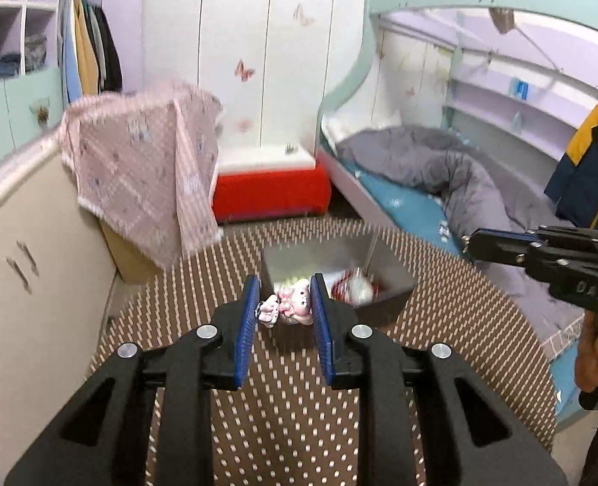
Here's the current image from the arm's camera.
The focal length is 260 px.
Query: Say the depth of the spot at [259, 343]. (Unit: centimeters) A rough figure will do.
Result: about 26cm
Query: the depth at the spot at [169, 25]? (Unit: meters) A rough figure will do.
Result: about 0.95m
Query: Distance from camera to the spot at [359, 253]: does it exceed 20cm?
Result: yep
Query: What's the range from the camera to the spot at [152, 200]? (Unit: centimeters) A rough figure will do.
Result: about 86cm
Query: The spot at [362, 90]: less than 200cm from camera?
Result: yep
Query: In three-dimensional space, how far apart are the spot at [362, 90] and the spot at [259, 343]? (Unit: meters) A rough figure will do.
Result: about 1.75m
